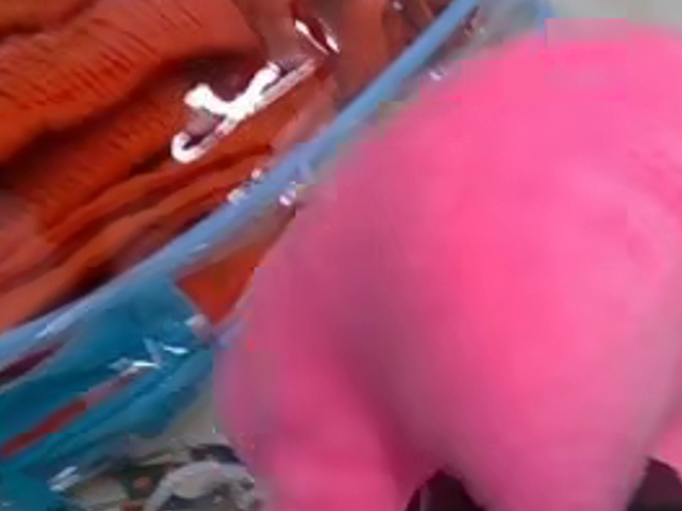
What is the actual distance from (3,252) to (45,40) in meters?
0.04

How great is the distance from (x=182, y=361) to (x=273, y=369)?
0.237 ft

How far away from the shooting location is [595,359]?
72 mm

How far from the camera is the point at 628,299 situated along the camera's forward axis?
0.08 m

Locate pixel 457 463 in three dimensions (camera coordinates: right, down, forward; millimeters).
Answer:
(9, 15, 74)

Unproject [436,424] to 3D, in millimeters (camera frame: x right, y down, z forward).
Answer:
(7, 13, 77)

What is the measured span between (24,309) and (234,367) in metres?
0.08

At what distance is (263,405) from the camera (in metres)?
0.11

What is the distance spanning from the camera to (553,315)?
0.243ft

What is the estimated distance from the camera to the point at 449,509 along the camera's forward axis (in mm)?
70

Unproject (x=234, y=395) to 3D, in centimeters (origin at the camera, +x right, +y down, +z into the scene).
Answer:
(-1.2, 1.6, 12.0)

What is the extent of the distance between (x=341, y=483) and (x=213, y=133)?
115mm

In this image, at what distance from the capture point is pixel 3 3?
0.22 m

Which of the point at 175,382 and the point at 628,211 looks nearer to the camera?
the point at 628,211

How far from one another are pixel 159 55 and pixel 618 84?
121mm

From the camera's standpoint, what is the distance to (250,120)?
0.655ft

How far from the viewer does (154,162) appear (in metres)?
0.20

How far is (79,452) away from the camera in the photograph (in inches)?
6.90

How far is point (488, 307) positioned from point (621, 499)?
0.02 metres
